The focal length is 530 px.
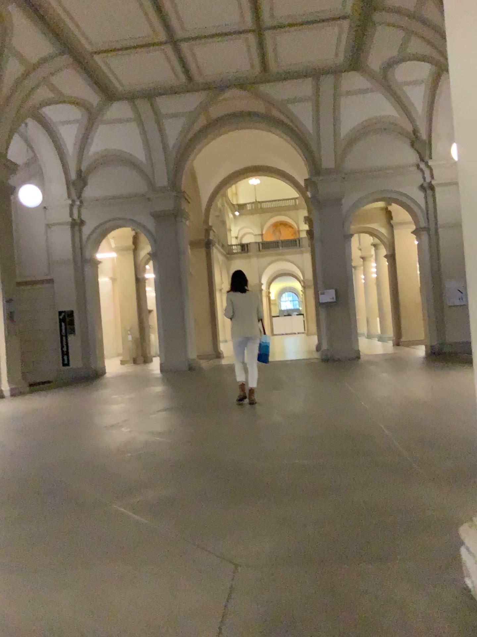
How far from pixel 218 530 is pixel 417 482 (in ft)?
4.05

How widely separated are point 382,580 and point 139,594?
0.92 m

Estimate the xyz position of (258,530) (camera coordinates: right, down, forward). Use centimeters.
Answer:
(9, 102, 253)

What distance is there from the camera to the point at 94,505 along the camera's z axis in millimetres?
3084

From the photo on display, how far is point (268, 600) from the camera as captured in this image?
1889mm

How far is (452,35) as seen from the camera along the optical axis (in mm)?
1788

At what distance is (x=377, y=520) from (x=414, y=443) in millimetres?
1603

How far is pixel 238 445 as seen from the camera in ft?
14.2

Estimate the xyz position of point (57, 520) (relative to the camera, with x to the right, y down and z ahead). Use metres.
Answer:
(-1.00, 1.11, 2.88)

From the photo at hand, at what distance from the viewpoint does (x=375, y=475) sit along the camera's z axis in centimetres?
326

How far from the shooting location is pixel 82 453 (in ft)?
14.6

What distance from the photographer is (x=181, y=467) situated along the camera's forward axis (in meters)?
3.78

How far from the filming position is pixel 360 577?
1.99 meters

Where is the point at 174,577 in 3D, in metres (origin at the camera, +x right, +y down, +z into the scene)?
(-0.26, 1.04, 2.12)

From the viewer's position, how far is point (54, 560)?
237 centimetres
